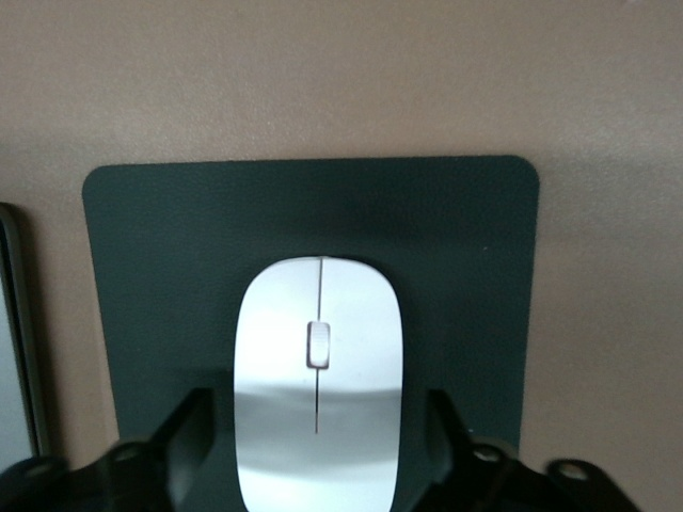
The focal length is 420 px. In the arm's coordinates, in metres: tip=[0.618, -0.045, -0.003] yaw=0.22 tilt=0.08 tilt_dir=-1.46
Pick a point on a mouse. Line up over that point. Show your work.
Mouse: at (318, 368)
Spot straight below the gripper: (318, 416)
Offset right in the picture ≈ 0.002 m
Offset up in the picture ≈ 0.029 m
Picture right, in the arm's axes = (cos(yaw), sin(yaw)) = (cos(0.22), sin(0.22)) = (0.976, 0.218)
Picture up, in the arm's axes = (-sin(yaw), cos(yaw)) = (-0.218, 0.976)
Move = offset right × picture right + offset up × picture up = 0.002 × (0.976, 0.218) + 0.029 × (-0.218, 0.976) = (-0.004, 0.029) m
Target = tip + move = (0.618, -0.045) + (-0.004, 0.029) = (0.614, -0.016) m
Distance to move = √((-0.004)² + 0.029²) = 0.029 m
Lined up to begin with (within 0.02 m)? 0.029 ≥ 0.02, so no
